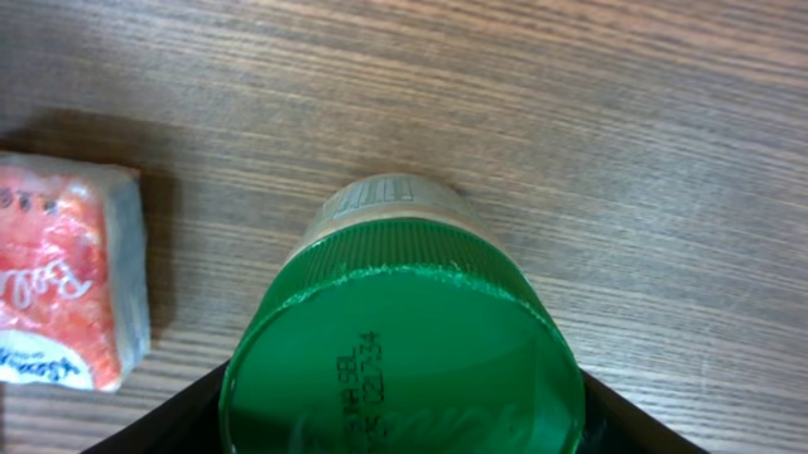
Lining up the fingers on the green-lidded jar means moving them 1 mm right and 21 mm up.
